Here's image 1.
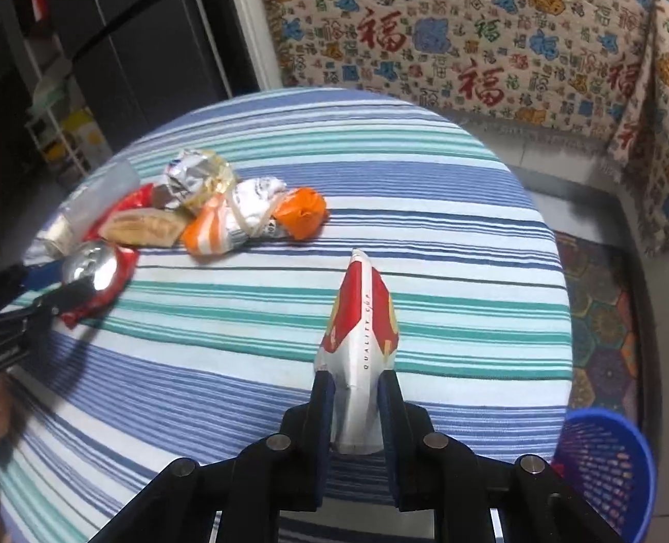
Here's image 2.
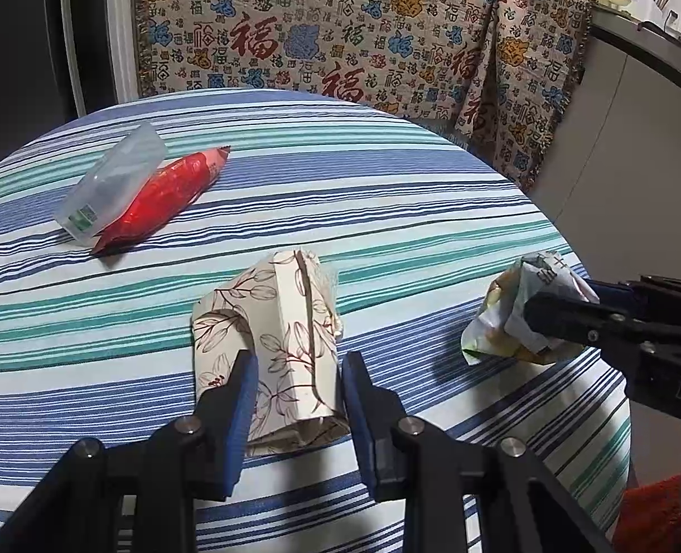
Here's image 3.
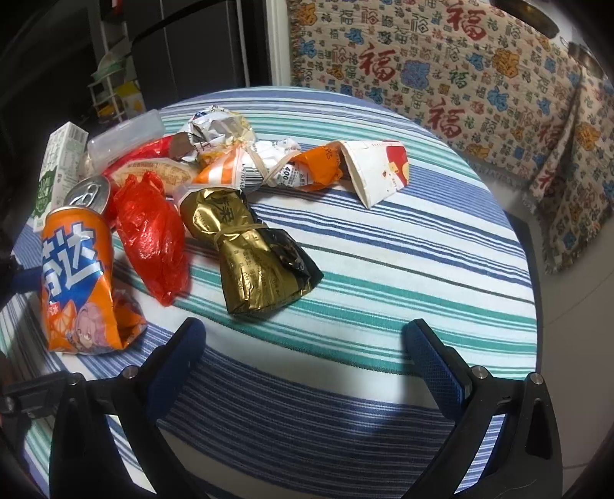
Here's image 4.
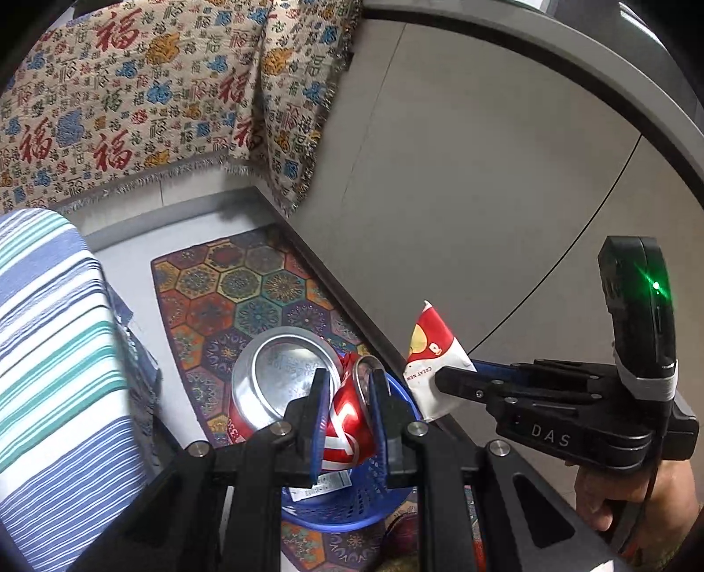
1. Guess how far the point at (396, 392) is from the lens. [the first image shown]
That's 9.6 centimeters.
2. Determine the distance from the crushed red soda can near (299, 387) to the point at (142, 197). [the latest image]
86.6 centimeters or so.
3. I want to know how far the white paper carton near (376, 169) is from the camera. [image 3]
16.1 centimeters, roughly.
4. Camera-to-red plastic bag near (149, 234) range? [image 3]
It's about 10.0 centimeters away.
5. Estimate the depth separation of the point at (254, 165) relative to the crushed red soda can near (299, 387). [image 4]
Approximately 58.7 centimeters.
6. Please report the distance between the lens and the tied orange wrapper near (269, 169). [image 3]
14.1 centimeters or so.
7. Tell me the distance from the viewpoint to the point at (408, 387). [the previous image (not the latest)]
Around 8.9 centimeters.
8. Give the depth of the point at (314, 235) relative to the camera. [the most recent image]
I'd say 69.6 centimeters.
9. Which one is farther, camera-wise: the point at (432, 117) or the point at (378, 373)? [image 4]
Probably the point at (432, 117).
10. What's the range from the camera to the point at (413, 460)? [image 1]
Maybe 6.8 centimeters.
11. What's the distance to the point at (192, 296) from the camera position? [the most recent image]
64.2 centimeters.
